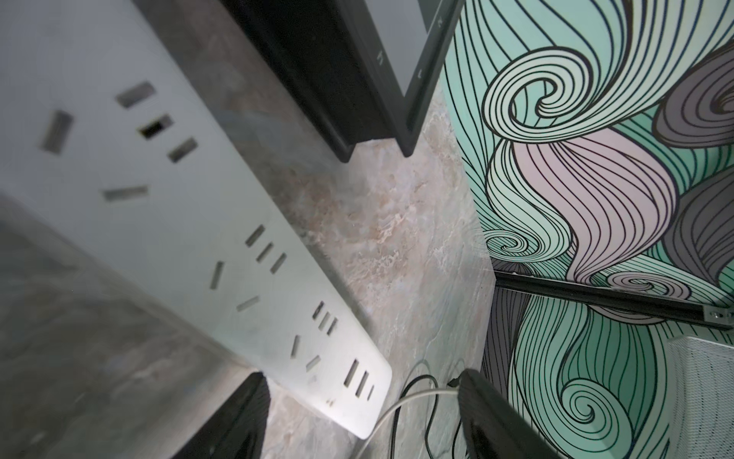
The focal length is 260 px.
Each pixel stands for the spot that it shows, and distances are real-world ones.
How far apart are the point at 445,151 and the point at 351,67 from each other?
20.1cm

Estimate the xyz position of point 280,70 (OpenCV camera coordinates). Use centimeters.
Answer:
(-3.4, -6.5, 10.9)

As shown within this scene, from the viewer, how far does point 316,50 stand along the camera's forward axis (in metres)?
0.099

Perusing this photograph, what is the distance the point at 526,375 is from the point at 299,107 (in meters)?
0.692

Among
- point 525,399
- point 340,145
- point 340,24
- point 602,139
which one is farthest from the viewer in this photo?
point 525,399

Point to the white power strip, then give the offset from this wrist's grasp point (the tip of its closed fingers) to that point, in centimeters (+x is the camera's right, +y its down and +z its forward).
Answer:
[198, 223], offset (-4.8, -5.3, -2.0)

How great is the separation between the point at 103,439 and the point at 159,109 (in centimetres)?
9.3

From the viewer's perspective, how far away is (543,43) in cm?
23.2

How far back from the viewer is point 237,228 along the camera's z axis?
8.4 cm

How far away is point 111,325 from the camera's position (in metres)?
0.077

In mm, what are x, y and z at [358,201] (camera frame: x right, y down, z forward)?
(-3, -20, 167)

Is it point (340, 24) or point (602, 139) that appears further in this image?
point (602, 139)

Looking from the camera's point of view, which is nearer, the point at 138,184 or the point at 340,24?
the point at 138,184

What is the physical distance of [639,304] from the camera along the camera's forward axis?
520 mm

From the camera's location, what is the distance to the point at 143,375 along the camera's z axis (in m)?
0.085

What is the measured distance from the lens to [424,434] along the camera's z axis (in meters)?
0.298

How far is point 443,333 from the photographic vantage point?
1.083 feet

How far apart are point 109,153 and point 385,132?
100mm
